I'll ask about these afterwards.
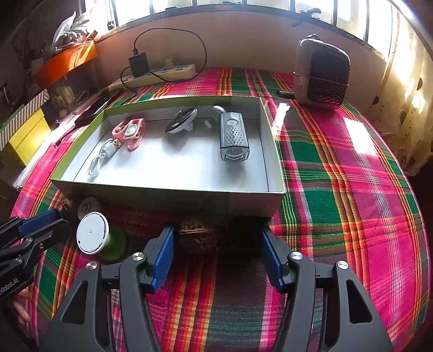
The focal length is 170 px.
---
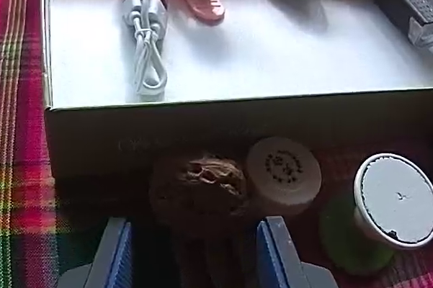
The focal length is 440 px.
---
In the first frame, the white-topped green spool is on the left.
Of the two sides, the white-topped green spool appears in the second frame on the right.
